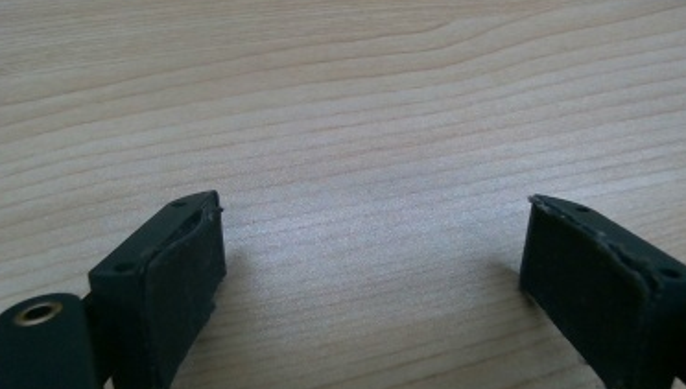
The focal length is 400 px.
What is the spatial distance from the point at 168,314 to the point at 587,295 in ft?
0.248

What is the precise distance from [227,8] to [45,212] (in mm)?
98

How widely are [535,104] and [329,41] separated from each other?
7.7 cm

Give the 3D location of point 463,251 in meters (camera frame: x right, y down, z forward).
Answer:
(0.034, 0.016, 0.114)

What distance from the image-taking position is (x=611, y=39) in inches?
6.10

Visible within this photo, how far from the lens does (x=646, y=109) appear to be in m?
0.139

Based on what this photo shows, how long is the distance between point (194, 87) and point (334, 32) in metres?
0.056

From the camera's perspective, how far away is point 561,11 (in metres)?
0.161

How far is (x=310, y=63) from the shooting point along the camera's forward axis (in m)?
0.144

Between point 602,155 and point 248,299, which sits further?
point 602,155

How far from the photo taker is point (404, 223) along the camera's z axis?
11.7 centimetres

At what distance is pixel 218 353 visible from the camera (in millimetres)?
100

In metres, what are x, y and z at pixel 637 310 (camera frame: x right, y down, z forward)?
(0.046, 0.018, 0.064)

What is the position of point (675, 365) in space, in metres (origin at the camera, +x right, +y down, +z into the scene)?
(0.053, 0.027, 0.065)

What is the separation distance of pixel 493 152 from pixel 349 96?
0.167 feet

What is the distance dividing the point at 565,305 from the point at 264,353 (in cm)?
6.9

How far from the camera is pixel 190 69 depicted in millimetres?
141

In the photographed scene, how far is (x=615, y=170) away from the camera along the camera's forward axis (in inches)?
5.00

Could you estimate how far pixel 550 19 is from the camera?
159 mm

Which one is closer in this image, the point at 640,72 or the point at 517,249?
the point at 517,249
